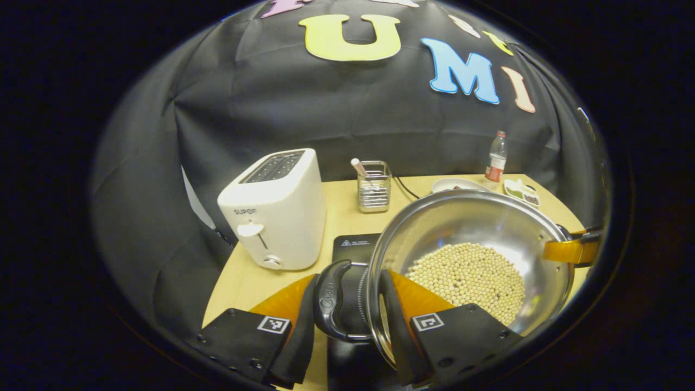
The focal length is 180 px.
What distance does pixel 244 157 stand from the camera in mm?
498

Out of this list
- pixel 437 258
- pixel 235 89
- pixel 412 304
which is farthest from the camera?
pixel 235 89

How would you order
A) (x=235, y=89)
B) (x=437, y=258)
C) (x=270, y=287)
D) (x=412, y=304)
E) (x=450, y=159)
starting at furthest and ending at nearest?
1. (x=450, y=159)
2. (x=235, y=89)
3. (x=270, y=287)
4. (x=437, y=258)
5. (x=412, y=304)

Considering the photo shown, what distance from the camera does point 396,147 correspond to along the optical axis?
0.54m

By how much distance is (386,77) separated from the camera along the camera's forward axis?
0.41m

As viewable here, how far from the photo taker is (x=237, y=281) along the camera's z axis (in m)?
0.24

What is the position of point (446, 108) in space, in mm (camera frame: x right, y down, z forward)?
(347, -359, 462)

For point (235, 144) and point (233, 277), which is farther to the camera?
point (235, 144)

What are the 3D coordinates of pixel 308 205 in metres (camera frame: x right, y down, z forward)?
(-0.062, 0.012, 0.271)

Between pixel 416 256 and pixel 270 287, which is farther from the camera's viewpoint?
pixel 270 287

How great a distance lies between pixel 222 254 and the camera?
473mm

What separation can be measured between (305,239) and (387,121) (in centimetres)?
46.2

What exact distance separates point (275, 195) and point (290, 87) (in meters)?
0.43

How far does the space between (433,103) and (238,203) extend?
632 mm

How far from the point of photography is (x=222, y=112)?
0.39 metres

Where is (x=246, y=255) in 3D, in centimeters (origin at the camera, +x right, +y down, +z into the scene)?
(-21.5, 13.8, 30.6)

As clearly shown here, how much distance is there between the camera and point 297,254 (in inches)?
9.95

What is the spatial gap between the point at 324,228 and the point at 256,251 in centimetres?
17.4

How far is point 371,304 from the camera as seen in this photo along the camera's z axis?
0.10 metres

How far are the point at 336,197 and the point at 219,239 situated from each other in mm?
480

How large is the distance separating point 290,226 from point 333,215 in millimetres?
207

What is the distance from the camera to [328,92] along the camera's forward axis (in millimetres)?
423
